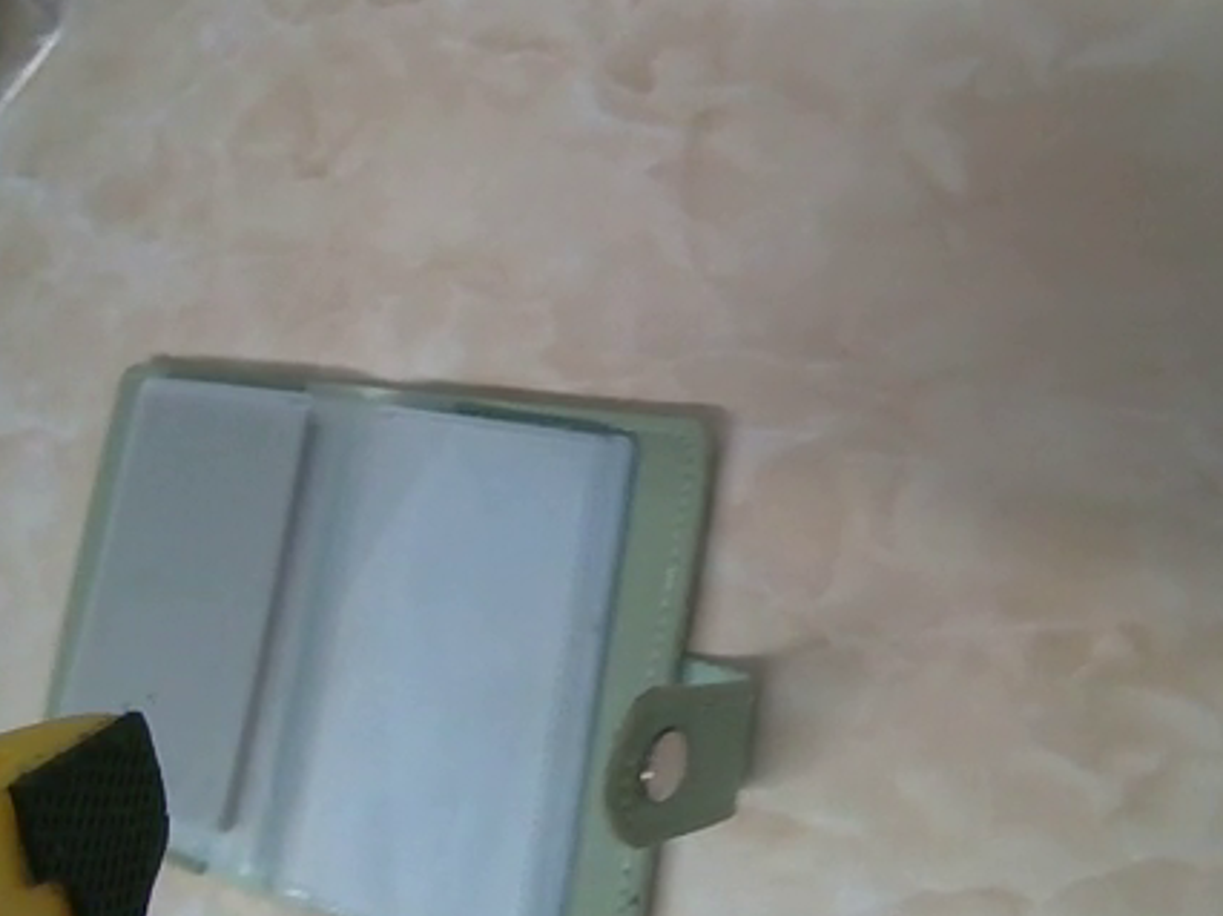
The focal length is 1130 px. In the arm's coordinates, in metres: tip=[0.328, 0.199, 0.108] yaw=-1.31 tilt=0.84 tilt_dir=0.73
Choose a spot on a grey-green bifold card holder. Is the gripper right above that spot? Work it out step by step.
Grey-green bifold card holder: at (389, 613)
Going straight down, the gripper lands at: (982, 719)
Offset right in the picture ~ -0.113 m
Offset up in the picture ~ 0.019 m
Picture right, in the arm's axes = (cos(yaw), sin(yaw)) = (cos(-1.31), sin(-1.31)) = (0.258, -0.966)
Picture up, in the arm's axes = (-sin(yaw), cos(yaw)) = (0.966, 0.258)
Move = offset right * picture right + offset up * picture up = -0.113 * (0.258, -0.966) + 0.019 * (0.966, 0.258) = (-0.011, 0.114) m
Target = tip + move = (0.328, 0.199) + (-0.011, 0.114) = (0.317, 0.313) m
Distance to move = sqrt((-0.011)**2 + 0.114**2) = 0.115 m
Lined up (within 0.02 m)? 0.115 >= 0.02, so no
